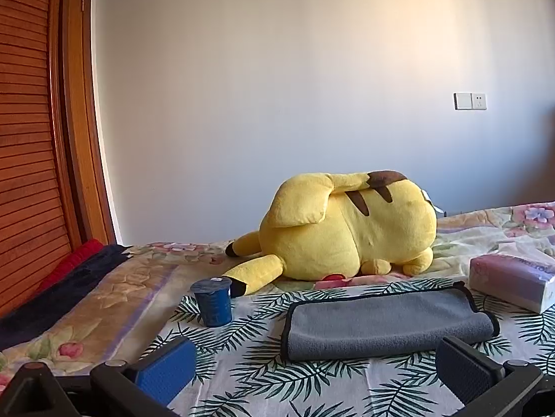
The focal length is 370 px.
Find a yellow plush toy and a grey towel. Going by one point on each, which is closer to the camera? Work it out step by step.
Yellow plush toy: pixel (327, 224), depth ≈ 75.7 cm
Grey towel: pixel (396, 323), depth ≈ 52.3 cm
Compare the depths: 52.3 < 75.7
Closer: grey towel
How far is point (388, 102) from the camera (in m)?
1.653
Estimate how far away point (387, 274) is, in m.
0.791
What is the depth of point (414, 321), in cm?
52.7
